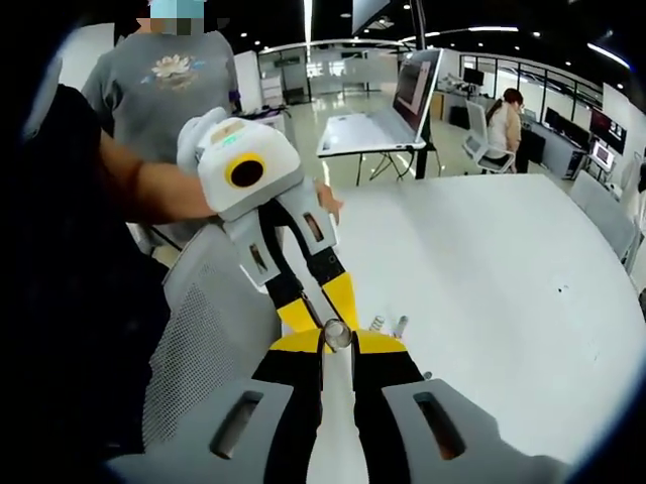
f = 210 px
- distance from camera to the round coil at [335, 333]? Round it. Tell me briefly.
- It's roughly 0.12 meters from the lens.
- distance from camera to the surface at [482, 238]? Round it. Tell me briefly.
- It's roughly 0.41 meters from the lens.
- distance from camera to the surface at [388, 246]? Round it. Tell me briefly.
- It's roughly 0.42 meters from the lens.
